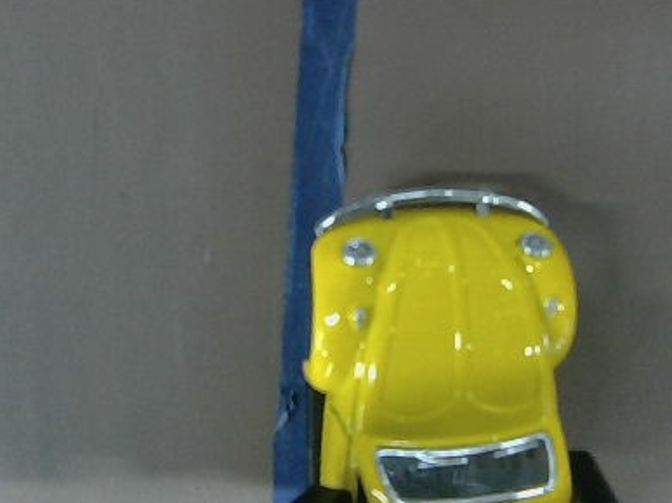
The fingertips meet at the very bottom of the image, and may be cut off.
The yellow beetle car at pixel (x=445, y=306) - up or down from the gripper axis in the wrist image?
Up.
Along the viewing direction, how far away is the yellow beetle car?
132mm.
